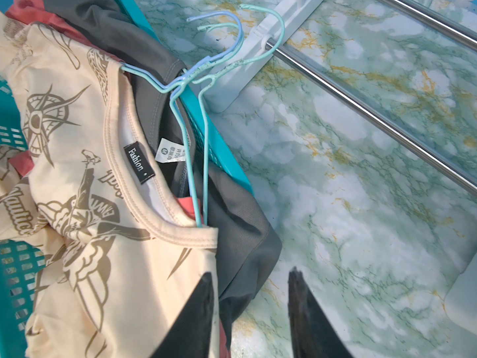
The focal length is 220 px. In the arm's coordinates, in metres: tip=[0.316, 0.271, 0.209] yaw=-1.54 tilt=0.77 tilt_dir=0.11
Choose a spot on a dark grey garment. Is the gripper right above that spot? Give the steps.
Dark grey garment: at (244, 226)
Where the gripper would land: (254, 258)
Offset right in the picture ~ -0.008 m
Offset up in the picture ~ 0.025 m
Picture right, in the arm's axes = (cos(yaw), sin(yaw)) = (cos(-1.54), sin(-1.54)) = (0.031, -1.000)
Picture up, in the arm's axes = (-sin(yaw), cos(yaw)) = (1.000, 0.031)
Move = offset right * picture right + offset up * picture up = -0.008 * (0.031, -1.000) + 0.025 * (1.000, 0.031) = (0.025, 0.009) m
Goal = tip + move = (0.316, 0.271) + (0.025, 0.009) = (0.341, 0.280) m
Distance to move = sqrt(0.025**2 + 0.009**2) = 0.027 m
Lined up (within 0.02 m)? 0.027 >= 0.02, so no
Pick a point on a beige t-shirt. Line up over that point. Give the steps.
Beige t-shirt: at (69, 156)
Where the gripper would land: (254, 258)
Offset right in the picture ~ -0.173 m
Offset up in the picture ~ 0.081 m
Picture right, in the arm's axes = (cos(yaw), sin(yaw)) = (cos(-1.54), sin(-1.54)) = (0.031, -1.000)
Picture up, in the arm's axes = (-sin(yaw), cos(yaw)) = (1.000, 0.031)
Move = offset right * picture right + offset up * picture up = -0.173 * (0.031, -1.000) + 0.081 * (1.000, 0.031) = (0.076, 0.176) m
Goal = tip + move = (0.316, 0.271) + (0.076, 0.176) = (0.392, 0.447) m
Distance to move = sqrt(0.076**2 + 0.176**2) = 0.192 m
Lined up before moving (within 0.02 m)? 0.192 >= 0.02, so no
